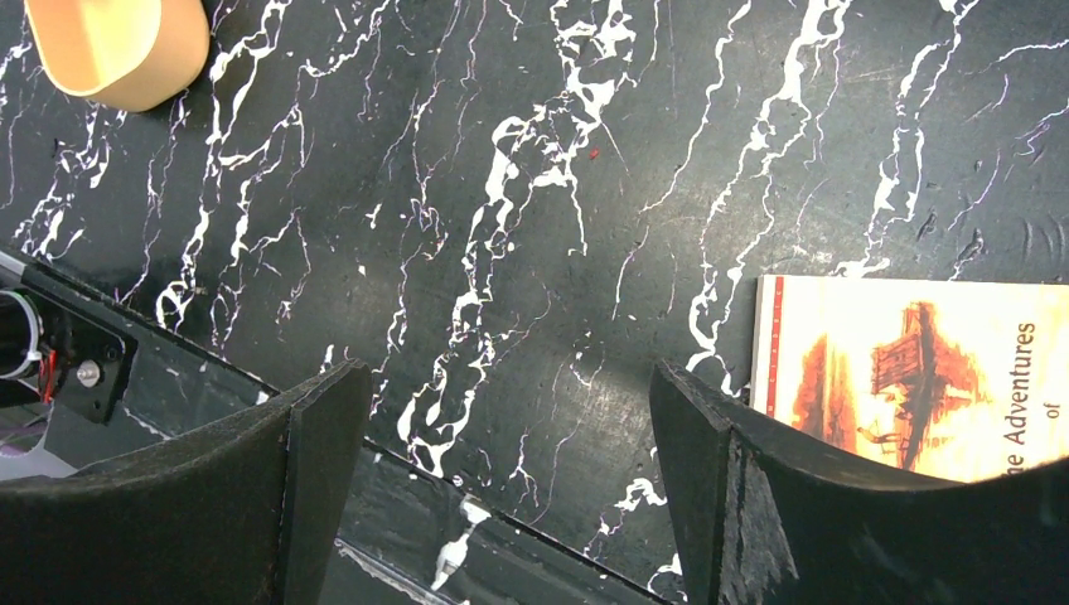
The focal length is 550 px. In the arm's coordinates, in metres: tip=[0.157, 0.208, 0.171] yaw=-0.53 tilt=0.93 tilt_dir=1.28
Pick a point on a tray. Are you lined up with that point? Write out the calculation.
Tray: at (120, 44)
Going straight down, the gripper lands at: (604, 345)
Error right in the picture ~ -0.341 m
Error up in the picture ~ 0.210 m
Picture right, in the arm's axes = (cos(yaw), sin(yaw)) = (cos(-0.53), sin(-0.53)) = (0.863, -0.506)
Picture up, in the arm's axes = (-sin(yaw), cos(yaw)) = (0.506, 0.863)
Move = error right * picture right + error up * picture up = -0.341 * (0.863, -0.506) + 0.210 * (0.506, 0.863) = (-0.188, 0.354) m
Target = tip + move = (0.157, 0.208) + (-0.188, 0.354) = (-0.031, 0.562) m
Distance to move = sqrt((-0.188)**2 + 0.354**2) = 0.401 m
Lined up (within 0.02 m)? 0.401 >= 0.02, so no
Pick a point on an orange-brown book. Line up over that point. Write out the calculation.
Orange-brown book: at (920, 378)
Going straight down, the gripper lands at: (604, 345)
Error right in the picture ~ 0.146 m
Error up in the picture ~ -0.013 m
Picture right, in the arm's axes = (cos(yaw), sin(yaw)) = (cos(-0.53), sin(-0.53)) = (0.863, -0.506)
Picture up, in the arm's axes = (-sin(yaw), cos(yaw)) = (0.506, 0.863)
Move = error right * picture right + error up * picture up = 0.146 * (0.863, -0.506) + (-0.013) * (0.506, 0.863) = (0.119, -0.085) m
Target = tip + move = (0.157, 0.208) + (0.119, -0.085) = (0.276, 0.123) m
Distance to move = sqrt(0.119**2 + (-0.085)**2) = 0.146 m
Lined up already (within 0.02 m)? 0.146 >= 0.02, so no
